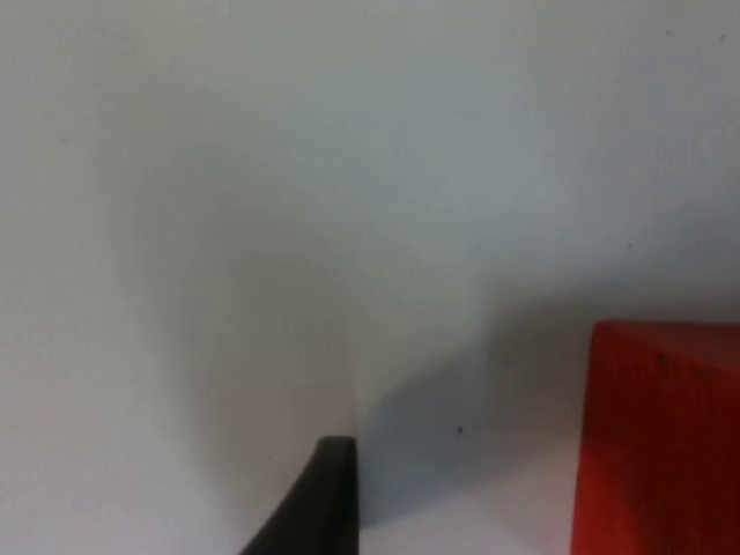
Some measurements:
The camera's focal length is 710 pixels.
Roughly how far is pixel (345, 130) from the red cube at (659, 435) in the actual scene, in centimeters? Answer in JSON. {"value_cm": 6.7}
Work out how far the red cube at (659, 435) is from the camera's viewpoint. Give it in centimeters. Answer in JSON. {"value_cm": 10.0}
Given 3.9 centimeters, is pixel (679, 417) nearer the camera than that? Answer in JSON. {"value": false}
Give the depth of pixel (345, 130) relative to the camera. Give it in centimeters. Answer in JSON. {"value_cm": 11.6}
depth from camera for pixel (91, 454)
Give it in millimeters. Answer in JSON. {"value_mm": 116}
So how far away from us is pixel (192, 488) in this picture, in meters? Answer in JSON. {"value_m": 0.120}
